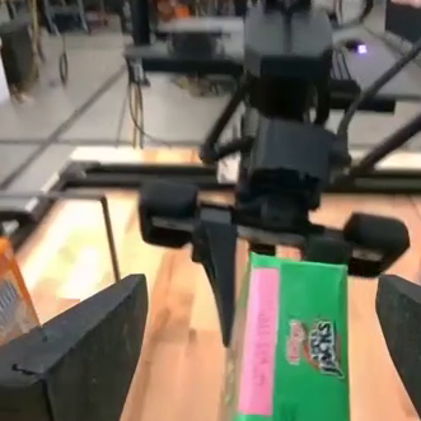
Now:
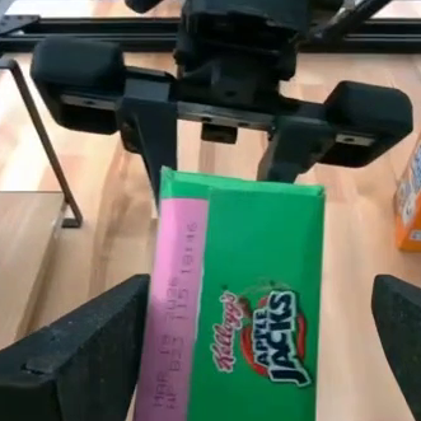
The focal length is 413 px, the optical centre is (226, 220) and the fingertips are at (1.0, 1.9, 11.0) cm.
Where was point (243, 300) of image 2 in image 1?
[303, 325]
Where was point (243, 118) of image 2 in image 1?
[282, 238]
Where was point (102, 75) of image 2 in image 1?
[187, 206]
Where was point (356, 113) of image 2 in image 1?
[366, 234]
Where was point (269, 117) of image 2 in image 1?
[301, 238]
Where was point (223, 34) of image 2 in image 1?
[271, 181]
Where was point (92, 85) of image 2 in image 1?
[179, 213]
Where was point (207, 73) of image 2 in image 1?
[258, 205]
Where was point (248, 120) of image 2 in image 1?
[286, 239]
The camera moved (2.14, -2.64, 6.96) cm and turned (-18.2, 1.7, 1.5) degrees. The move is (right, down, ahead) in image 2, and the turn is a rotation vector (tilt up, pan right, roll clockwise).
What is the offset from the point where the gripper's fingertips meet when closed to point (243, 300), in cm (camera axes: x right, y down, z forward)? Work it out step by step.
Same point in image 1: (303, 325)
Lens distortion: small
Corrected for the turn = (303, 325) rotated by (18.2, -1.7, -1.5) degrees = (289, 190)
Parallax in y = 190 - 300 = -110 px
Pixels from centre = 190 - 220 = -30 px
Depth = (focal length * move down - pixels from centre * move ahead) / parallax = (413 * (-2.64) - (-30) * 6.96) / (-110) = (-1090.32 - (-208.8)) / (-110) = -881.52 / (-110) = 8.0 cm
Right of the camera = (x - centre x) * depth / focal length = (243 - 226) * 8.0 / 413 = 0.3 cm
Down from the camera = (y - centre y) * depth / focal length = (300 - 220) * 8.0 / 413 = 1.5 cm
From the fingertips = (right, down, depth) - fingertips = (0.3, 1.5, 8.0) - (1.0, 1.9, 11.0) = (-0.7, -0.4, -3.0) cm
Would the fingertips close on that exact spot? maybe
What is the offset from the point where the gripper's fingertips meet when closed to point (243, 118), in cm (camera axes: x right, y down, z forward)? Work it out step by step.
Same point in image 1: (282, 238)
Lens distortion: small
Corrected for the turn = (282, 238) rotated by (18.2, -1.7, -1.5) degrees = (270, 103)
Parallax in x = 270 - 243 = 27 px
Pixels from centre = 270 - 226 = 44 px
Depth = (focal length * move right - pixels from centre * move ahead) / parallax = (413 * 2.14 - 44 * 6.96) / 27 = (883.82 - 306.24) / 27 = 577.58 / 27 = 21.4 cm
Right of the camera = (x - centre x) * depth / focal length = (243 - 226) * 21.4 / 413 = 0.9 cm
Down from the camera = (y - centre y) * depth / focal length = (118 - 220) * 21.4 / 413 = -5.3 cm
From the fingertips = (right, down, depth) - fingertips = (0.9, -5.3, 21.4) - (1.0, 1.9, 11.0) = (-0.1, -7.2, 10.4) cm
Would the fingertips close on that exact spot? no
